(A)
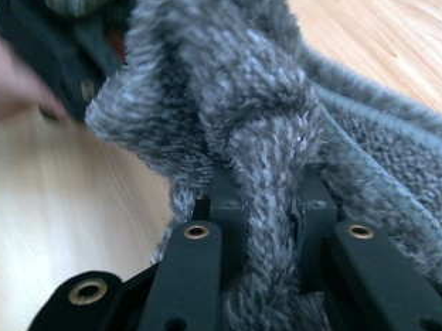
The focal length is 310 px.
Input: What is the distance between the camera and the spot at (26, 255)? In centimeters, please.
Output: The depth is 23.2 centimetres.
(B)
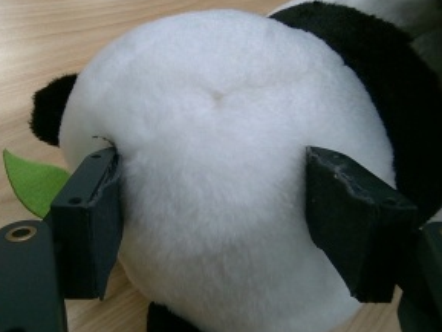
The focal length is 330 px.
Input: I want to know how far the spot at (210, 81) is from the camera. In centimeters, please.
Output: I'd say 9.7 centimetres.
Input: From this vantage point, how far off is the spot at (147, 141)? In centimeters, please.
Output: I'd say 9.4 centimetres.
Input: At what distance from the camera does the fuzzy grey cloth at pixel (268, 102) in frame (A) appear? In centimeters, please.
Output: Depth: 8.2 centimetres.
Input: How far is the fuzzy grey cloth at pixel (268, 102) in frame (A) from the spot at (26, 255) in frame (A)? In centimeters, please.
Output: It comes to 23.3 centimetres.
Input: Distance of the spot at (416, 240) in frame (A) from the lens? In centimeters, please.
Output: Approximately 9.3 centimetres.
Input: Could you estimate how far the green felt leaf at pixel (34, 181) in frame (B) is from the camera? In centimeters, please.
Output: It's about 16.2 centimetres away.
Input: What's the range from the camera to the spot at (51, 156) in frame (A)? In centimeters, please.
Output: I'd say 26.9 centimetres.
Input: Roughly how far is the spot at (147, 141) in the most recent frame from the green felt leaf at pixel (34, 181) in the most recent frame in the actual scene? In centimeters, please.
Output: It comes to 10.3 centimetres.
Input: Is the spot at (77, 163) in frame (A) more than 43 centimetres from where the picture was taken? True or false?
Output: False.
